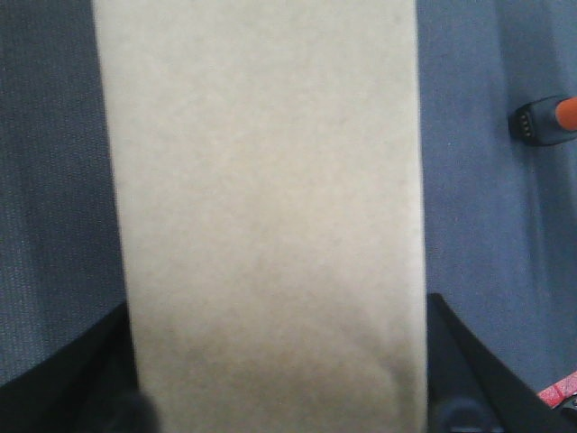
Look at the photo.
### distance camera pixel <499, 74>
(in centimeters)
about 43.8 centimeters

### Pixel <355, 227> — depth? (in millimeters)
about 76 millimeters

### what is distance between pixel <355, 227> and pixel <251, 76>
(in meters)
about 0.031 meters

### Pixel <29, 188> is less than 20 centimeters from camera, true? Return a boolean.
false

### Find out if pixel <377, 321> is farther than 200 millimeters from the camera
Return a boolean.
false

